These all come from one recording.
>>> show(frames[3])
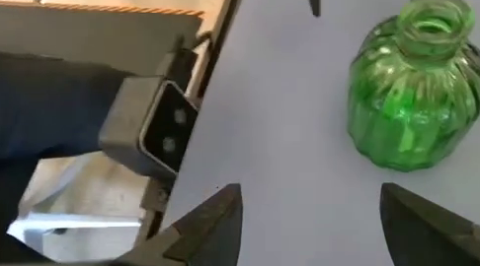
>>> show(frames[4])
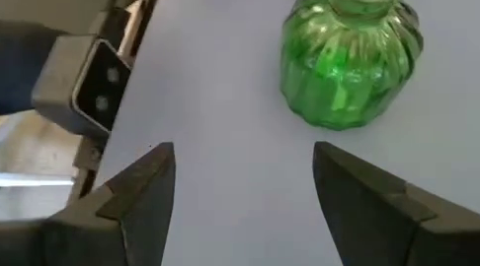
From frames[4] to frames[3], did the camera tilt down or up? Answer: up
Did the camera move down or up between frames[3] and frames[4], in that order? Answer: down
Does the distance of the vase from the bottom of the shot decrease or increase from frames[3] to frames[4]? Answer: increase
